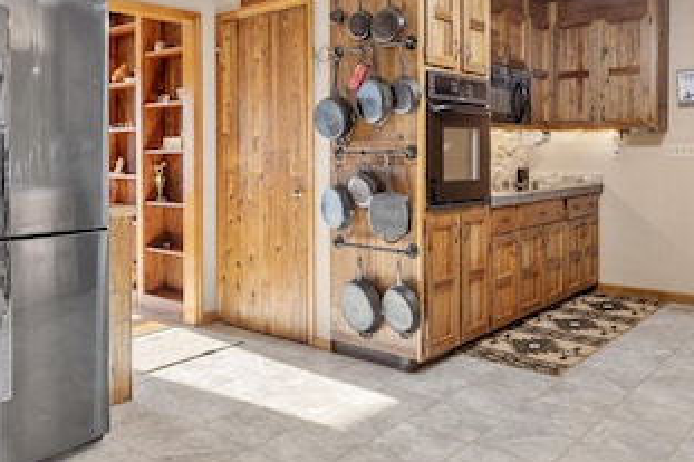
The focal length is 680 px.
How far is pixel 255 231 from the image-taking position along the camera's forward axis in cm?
466

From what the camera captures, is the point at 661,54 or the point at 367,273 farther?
the point at 661,54

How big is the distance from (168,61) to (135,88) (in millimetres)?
356

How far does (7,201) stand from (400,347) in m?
2.32

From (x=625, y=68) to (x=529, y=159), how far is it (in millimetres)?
1215

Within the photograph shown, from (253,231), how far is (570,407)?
2.27 m

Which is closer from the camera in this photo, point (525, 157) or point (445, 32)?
point (445, 32)

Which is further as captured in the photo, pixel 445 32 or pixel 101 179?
pixel 445 32

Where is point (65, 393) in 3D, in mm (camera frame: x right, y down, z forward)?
(-1145, 652, 2744)

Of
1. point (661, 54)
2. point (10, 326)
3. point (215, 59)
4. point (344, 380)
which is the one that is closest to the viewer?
point (10, 326)

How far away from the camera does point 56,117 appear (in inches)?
101

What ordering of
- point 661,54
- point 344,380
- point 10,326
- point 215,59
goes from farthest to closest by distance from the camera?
point 661,54, point 215,59, point 344,380, point 10,326

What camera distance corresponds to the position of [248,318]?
4771 millimetres

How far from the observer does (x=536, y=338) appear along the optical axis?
4.64 meters

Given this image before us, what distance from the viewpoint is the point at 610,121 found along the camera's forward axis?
5719 mm

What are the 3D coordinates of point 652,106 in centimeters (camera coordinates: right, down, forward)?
(244, -102, 554)

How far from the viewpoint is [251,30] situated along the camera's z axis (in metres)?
4.50

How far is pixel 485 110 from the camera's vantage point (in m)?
4.33

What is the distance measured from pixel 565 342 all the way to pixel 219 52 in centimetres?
305

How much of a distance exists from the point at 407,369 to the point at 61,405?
1931 millimetres

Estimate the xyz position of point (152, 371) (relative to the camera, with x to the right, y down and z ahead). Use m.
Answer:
(-1.12, 0.79, 3.89)

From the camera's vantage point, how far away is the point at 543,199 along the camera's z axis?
512 centimetres

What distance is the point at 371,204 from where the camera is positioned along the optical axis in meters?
3.90
